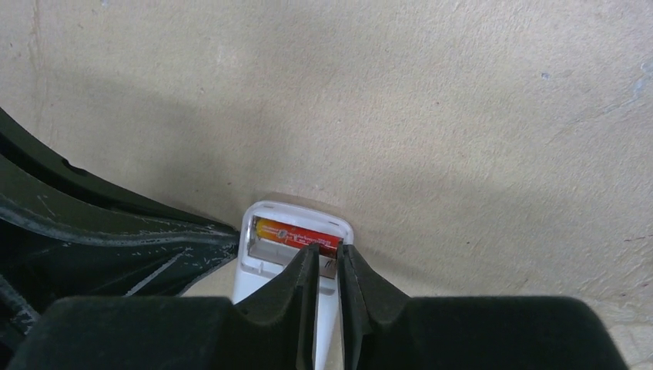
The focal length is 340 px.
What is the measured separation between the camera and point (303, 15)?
145mm

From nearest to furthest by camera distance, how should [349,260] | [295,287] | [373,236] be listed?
1. [295,287]
2. [349,260]
3. [373,236]

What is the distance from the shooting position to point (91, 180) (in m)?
0.12

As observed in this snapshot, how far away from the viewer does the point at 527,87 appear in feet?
0.44

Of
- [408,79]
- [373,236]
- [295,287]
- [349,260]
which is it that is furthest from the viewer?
[373,236]

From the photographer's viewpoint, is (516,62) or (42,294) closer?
(42,294)

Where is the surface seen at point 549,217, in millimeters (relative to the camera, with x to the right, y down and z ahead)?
(95, 12, 145)

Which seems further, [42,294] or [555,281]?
[555,281]

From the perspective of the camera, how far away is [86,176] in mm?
121

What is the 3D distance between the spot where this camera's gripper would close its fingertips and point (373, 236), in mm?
27

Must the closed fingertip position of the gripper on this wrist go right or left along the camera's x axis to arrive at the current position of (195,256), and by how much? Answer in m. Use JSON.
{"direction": "left", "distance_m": 0.059}

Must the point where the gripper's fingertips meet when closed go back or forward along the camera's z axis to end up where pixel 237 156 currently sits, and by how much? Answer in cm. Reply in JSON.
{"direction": "forward", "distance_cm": 2.0}

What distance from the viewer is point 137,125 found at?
175 mm

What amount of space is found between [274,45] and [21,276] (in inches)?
4.84

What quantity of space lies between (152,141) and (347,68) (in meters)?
0.11

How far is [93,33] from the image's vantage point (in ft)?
0.55

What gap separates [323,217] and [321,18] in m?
0.09

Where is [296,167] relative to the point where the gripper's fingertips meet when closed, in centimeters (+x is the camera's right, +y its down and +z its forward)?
(-1.6, -3.7, 1.5)

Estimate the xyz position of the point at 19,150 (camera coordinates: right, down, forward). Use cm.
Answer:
(-9.2, -1.1, 9.7)

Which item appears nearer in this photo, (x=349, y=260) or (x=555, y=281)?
(x=349, y=260)

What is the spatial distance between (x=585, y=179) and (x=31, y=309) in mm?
200

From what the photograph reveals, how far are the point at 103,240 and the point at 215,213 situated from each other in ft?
0.25

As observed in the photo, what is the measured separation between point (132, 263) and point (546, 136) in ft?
0.56

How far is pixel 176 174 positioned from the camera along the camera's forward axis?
0.18 m

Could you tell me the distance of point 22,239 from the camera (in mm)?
88

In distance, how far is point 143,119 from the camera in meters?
0.17

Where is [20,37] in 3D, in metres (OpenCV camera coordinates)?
(-0.167, -0.081, 0.177)
